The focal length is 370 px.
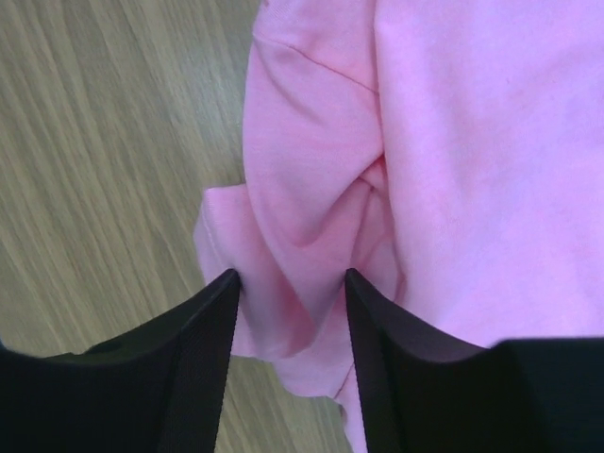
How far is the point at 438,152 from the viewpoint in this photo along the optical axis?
5.02 inches

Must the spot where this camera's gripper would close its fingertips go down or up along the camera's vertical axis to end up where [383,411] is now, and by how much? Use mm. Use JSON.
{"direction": "down", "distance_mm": 18}

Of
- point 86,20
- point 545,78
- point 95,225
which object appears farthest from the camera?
point 95,225

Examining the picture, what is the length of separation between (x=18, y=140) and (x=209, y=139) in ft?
0.303

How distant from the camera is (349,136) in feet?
0.434

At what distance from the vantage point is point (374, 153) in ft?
0.435

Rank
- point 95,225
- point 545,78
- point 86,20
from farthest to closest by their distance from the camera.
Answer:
point 95,225, point 86,20, point 545,78

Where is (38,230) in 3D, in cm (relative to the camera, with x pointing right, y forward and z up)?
(-13.0, 18.1, -0.1)

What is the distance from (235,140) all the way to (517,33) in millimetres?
109

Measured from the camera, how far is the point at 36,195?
0.176 metres

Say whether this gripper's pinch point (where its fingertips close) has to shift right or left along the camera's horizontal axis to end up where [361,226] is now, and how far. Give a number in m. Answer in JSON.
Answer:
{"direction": "right", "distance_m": 0.027}

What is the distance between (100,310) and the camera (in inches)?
7.38

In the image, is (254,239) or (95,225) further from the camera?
(95,225)

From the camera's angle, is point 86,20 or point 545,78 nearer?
point 545,78

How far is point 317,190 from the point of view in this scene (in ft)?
0.438

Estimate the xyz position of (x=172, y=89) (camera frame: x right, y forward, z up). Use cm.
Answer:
(-5.5, 15.5, 5.8)

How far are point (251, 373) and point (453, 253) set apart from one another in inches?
4.47

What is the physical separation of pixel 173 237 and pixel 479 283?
5.20 inches

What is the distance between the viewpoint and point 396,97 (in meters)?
0.124

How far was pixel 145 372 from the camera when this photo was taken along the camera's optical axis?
2.51 inches

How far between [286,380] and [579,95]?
15.9cm

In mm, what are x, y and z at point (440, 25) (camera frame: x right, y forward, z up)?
(44, 120, 66)

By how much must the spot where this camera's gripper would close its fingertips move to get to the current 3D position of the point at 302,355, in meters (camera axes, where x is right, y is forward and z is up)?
(0.005, 0.006, -0.033)

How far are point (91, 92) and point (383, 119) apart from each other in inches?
4.93

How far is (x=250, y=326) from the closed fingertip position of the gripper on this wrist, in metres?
0.026

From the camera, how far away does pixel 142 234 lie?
0.174 meters
